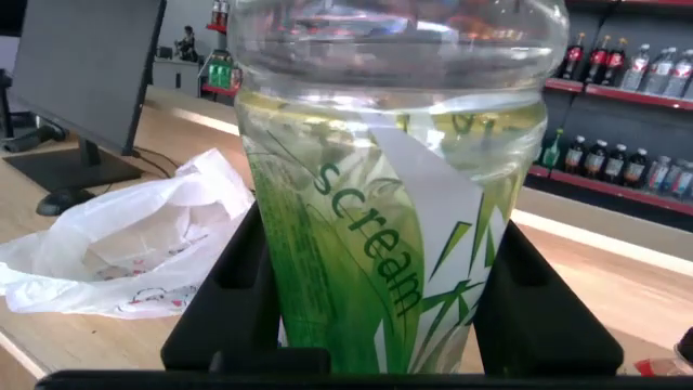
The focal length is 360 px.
Are the camera and the point at x=147, y=122 separated by more than 200 cm? No
Find the depth of the point at x=135, y=238. (in centimeters) I'd estimate 53.4 cm.
How far is the point at x=601, y=62 away from the point at x=135, y=289, in centimeters? Around 201.3 cm.
What's the depth of the point at x=140, y=202 in this frame, in centimeters? Its depth is about 55.1 cm.
Determine whether the point at x=633, y=352 is located at a distance greater than 20 cm from the camera. Yes
Estimate the camera's range to the point at x=186, y=219. (in centimeters) Roughly 60.5 cm.
What distance is the point at x=135, y=289 from the camera at, in centimeters? The camera is 36.4 cm from the point at x=135, y=289.
